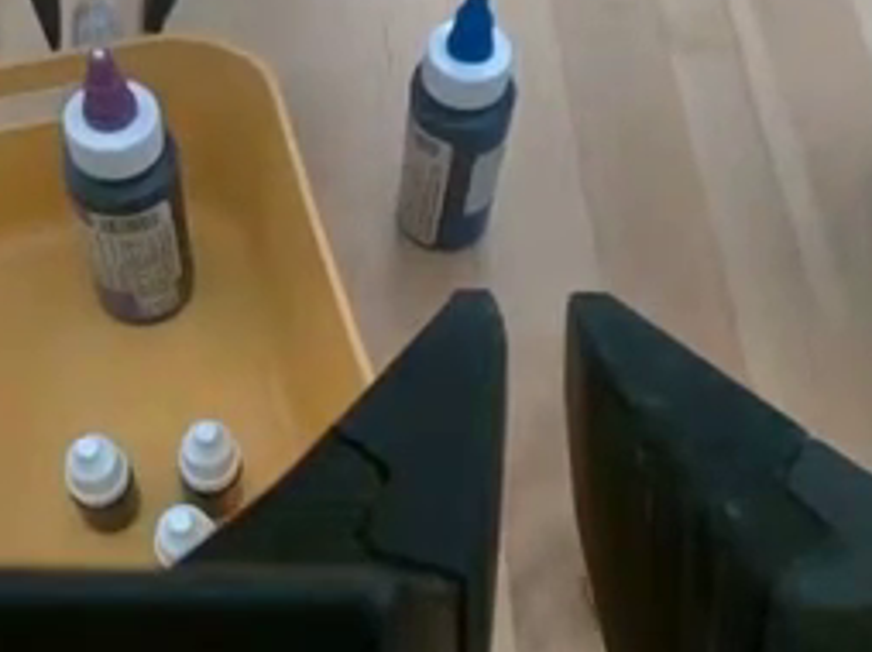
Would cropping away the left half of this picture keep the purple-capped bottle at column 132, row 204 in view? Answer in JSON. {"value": "no"}
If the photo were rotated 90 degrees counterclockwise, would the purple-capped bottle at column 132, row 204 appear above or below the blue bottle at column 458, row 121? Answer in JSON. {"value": "below"}
